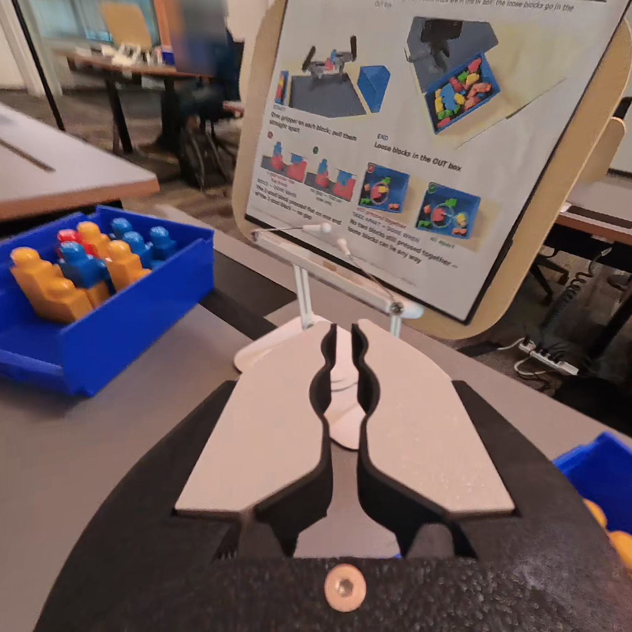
- How far does the camera sit from the surface at (47, 542)? A rough figure will do.
- ~29 centimeters.
- what's the gap in depth from the surface at (130, 242) to the surface at (161, 162)
A rough figure will do.
- ~323 centimeters.
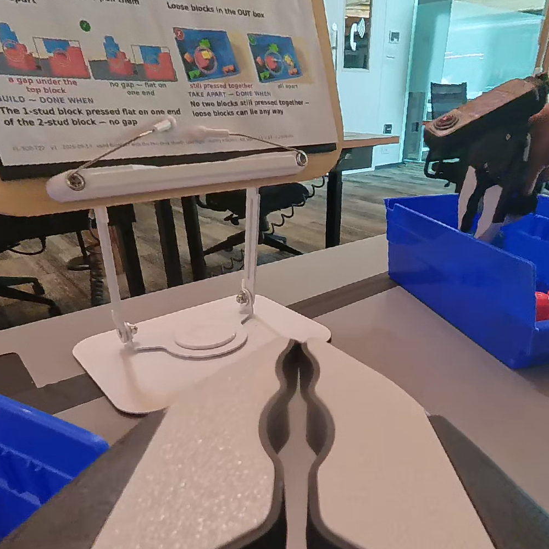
- How far does the camera sit from the surface at (7, 305)? A rough figure will do.
- ~240 centimeters.
